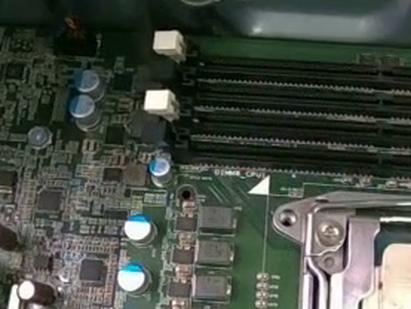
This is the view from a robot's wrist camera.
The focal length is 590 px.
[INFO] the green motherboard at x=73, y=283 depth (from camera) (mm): 180
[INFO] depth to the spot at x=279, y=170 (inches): 7
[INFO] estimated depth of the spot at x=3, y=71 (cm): 21
